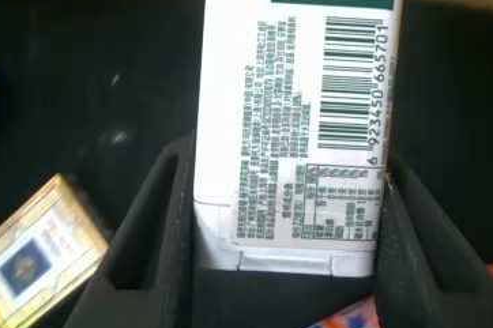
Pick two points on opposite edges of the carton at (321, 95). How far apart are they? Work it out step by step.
True size ~ 4.7 cm
Endpoints: (201, 88), (388, 100)
Apparent size = sqrt((388 - 201)**2 + (100 - 88)**2) = 187 px
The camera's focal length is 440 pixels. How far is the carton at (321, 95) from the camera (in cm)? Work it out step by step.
Distance = focal length * true size / apparent size = 440 * 4.7 / 187 = 11.1 cm
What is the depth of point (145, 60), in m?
0.27
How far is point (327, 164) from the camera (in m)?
0.11
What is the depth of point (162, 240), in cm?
10.3
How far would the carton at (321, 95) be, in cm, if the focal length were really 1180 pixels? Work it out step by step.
Distance = focal length * true size / apparent size = 1180 * 4.7 / 187 = 29.7 cm
